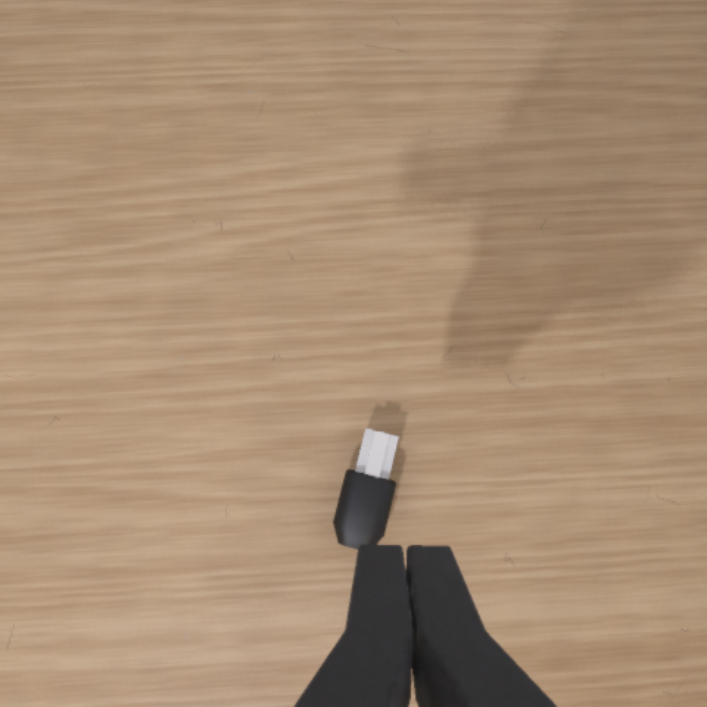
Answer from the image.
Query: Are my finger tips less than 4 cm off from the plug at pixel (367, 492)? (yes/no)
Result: no
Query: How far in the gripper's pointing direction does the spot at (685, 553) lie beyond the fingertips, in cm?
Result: Approximately 6.5 cm.
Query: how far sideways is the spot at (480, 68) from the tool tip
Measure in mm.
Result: That's 38 mm to the right.
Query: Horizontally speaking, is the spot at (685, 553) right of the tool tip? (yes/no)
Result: yes
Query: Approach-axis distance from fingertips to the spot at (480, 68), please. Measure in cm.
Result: Estimated 12.9 cm.
